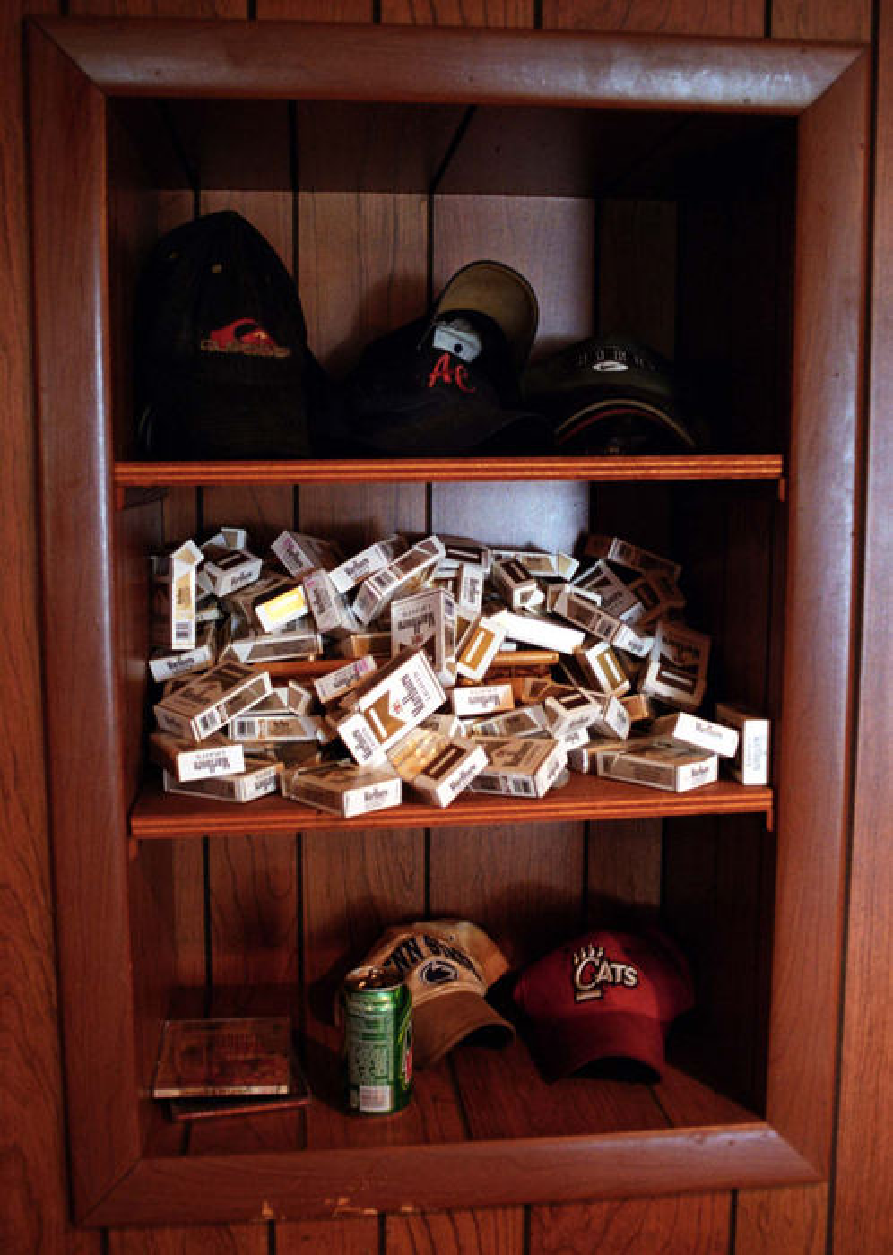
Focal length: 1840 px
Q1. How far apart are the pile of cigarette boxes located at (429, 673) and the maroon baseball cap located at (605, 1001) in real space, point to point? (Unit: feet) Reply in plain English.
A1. From the pile of cigarette boxes located at (429, 673) to the maroon baseball cap located at (605, 1001) it is 1.1 ft.

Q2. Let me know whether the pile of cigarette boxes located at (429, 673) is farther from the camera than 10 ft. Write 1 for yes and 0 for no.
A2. 0

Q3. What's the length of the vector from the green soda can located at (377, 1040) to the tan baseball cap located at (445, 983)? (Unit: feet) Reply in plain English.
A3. The distance separating the green soda can located at (377, 1040) and the tan baseball cap located at (445, 983) is roughly 0.5 ft.

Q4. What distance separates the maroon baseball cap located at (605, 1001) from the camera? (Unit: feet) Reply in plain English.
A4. From the viewpoint of this photo, the maroon baseball cap located at (605, 1001) is 5.1 ft away.

